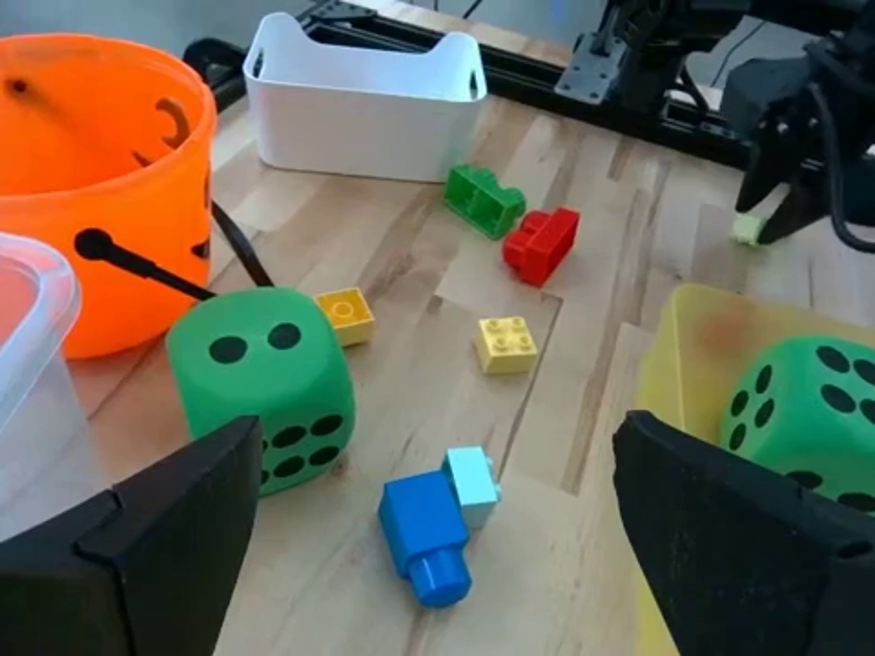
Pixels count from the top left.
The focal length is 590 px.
Operator: Is the blue brick near (425, 534) situated farther than 33 centimeters from the tips of the gripper's fingers, straight-line? (yes/no)
Robot: No
Operator: Someone wants to drag the blue brick near (425, 534) to the green die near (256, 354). Do they drag it right or left in the picture?
Robot: Left
Operator: As seen in the frame, should the green die be carried up or down to reach the blue brick near (425, 534)?
Robot: Down
